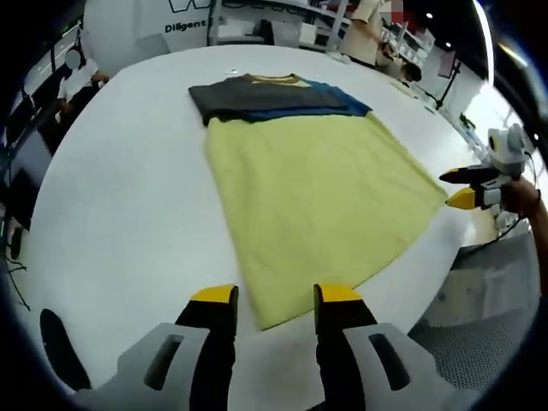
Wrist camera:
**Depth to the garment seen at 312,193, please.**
approx. 18.0 cm

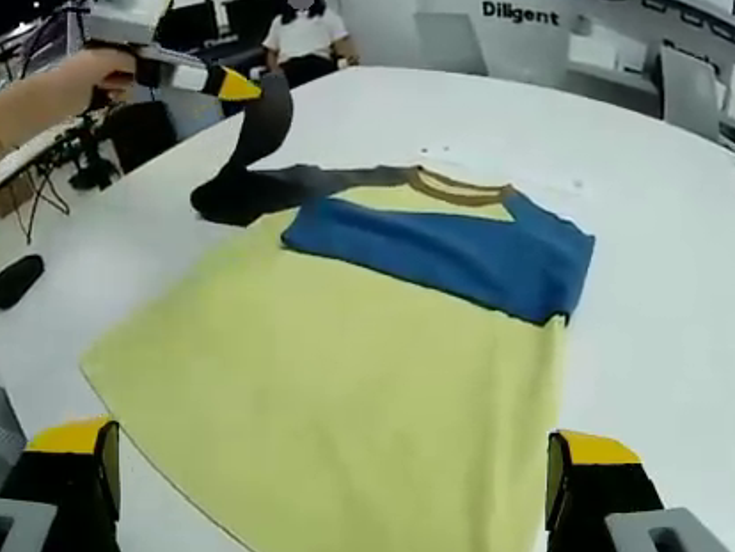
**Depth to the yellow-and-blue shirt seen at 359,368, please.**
approx. 26.3 cm

